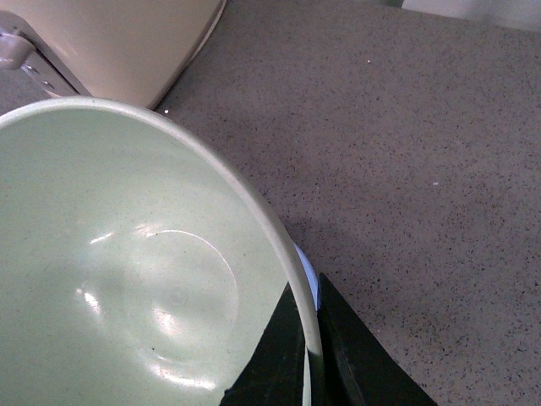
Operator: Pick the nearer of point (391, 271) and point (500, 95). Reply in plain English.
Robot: Point (391, 271) is closest.
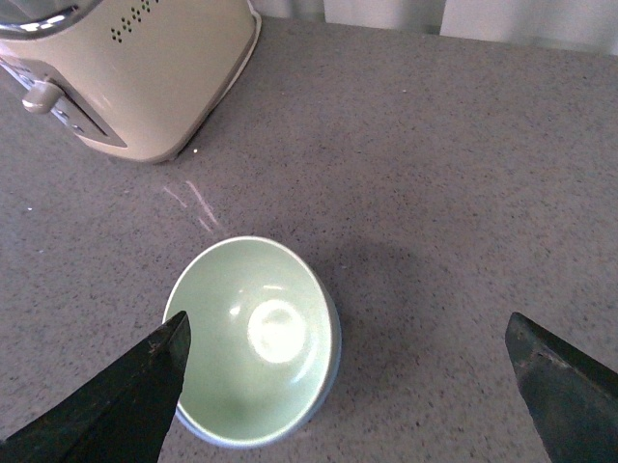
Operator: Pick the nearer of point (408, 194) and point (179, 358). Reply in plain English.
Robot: Point (179, 358) is closest.
